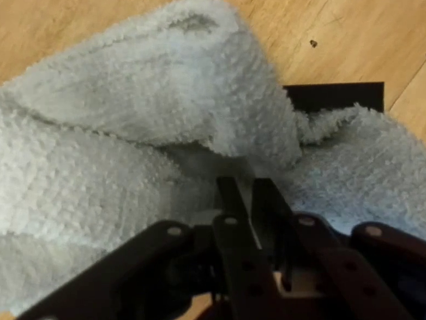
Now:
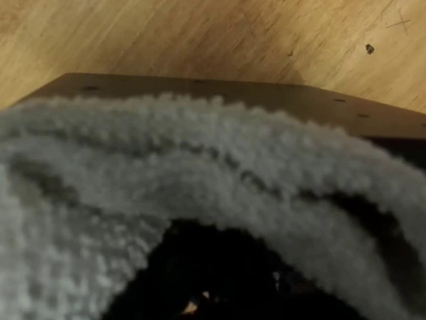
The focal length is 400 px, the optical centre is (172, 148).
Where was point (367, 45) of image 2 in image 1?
[311, 40]
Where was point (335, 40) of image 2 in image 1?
[284, 40]
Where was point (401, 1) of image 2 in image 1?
[332, 4]
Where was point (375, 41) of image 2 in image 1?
[317, 37]
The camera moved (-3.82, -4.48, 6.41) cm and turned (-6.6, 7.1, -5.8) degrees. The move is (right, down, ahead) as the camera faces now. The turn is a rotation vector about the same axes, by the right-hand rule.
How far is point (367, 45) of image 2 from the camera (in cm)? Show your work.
Same point in image 1: (311, 40)
Lens distortion: small
Corrected for the turn = (311, 40) rotated by (6.6, -7.1, 5.8) degrees = (274, 6)
Shift in x = 274 - 367 = -93 px
Pixels from centre = 274 - 172 = 102 px
Depth = (focal length * move right - pixels from centre * move ahead) / shift = (400 * (-3.82) - 102 * 6.41) / (-93) = (-1528 - 653.82) / (-93) = -2181.82 / (-93) = 23.5 cm
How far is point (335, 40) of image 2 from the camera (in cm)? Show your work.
Same point in image 1: (284, 40)
Lens distortion: small
Corrected for the turn = (284, 40) rotated by (6.6, -7.1, 5.8) degrees = (248, 2)
Shift in x = 248 - 335 = -87 px
Pixels from centre = 248 - 172 = 76 px
Depth = (focal length * move right - pixels from centre * move ahead) / shift = (400 * (-3.82) - 76 * 6.41) / (-87) = (-1528 - 487.16) / (-87) = -2015.16 / (-87) = 23.2 cm
